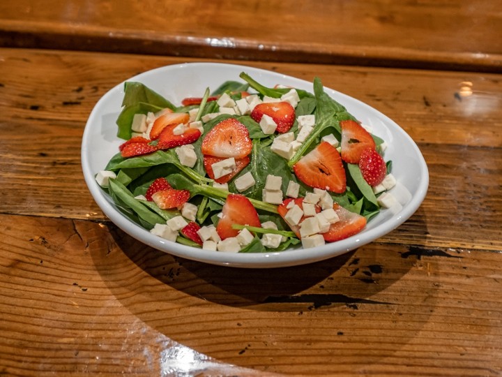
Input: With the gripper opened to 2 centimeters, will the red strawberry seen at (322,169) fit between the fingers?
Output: Nope
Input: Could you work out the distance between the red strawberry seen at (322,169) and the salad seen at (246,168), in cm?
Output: That's roughly 5.5 centimeters.
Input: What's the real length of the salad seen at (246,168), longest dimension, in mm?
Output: 207 millimeters end to end.
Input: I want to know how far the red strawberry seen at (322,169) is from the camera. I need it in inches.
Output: That's 19.4 inches.
